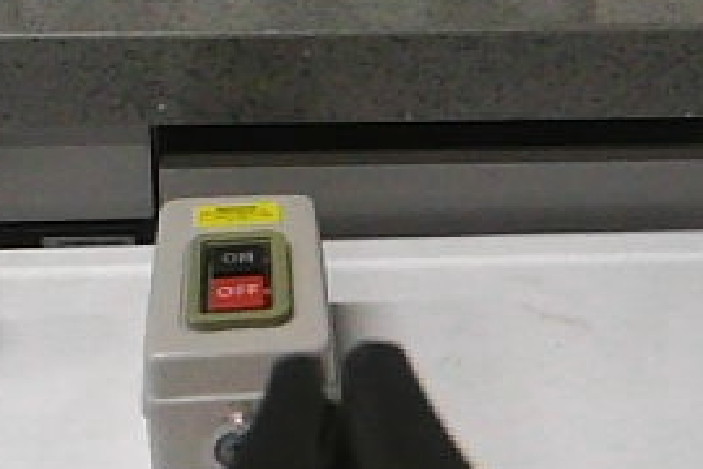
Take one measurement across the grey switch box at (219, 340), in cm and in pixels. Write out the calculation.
Actual span ≈ 5.5 cm
Edge pixels: (147, 340), (329, 340)
Span in pixels = 329 - 147 = 182 px
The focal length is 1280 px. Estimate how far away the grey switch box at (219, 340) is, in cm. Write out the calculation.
Depth = focal length · actual span / span in pixels = 1280 · 5.5 / 182 = 38.7 cm
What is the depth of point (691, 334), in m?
0.480
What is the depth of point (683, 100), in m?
0.521
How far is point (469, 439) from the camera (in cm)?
42.3
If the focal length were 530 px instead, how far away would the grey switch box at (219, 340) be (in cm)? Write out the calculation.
Depth = focal length · actual span / span in pixels = 530 · 5.5 / 182 = 16.0 cm
